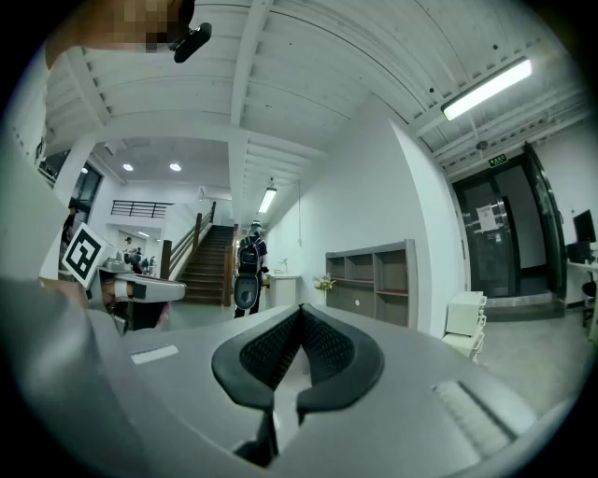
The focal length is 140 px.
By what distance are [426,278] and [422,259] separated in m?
0.121

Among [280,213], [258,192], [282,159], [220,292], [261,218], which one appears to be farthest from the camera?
[261,218]

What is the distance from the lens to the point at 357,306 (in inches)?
44.62

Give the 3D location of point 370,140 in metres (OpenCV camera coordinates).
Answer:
(0.646, -0.896, 1.098)

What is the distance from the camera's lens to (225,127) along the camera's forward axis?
1239 millimetres

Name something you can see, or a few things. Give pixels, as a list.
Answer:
- backpack (249, 272)

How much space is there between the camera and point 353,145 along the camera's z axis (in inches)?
51.53

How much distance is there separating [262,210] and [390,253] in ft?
9.781

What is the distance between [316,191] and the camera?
6.584 feet

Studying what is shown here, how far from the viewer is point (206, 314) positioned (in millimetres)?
1908

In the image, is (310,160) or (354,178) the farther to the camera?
(310,160)

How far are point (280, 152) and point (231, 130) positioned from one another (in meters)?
0.837

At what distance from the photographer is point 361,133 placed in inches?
47.46

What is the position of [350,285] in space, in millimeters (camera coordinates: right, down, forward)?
(463, 467, 1245)

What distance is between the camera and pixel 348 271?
45.80 inches

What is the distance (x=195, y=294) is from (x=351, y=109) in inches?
162.97

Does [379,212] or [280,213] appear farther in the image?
[280,213]

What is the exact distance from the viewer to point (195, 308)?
2.042m
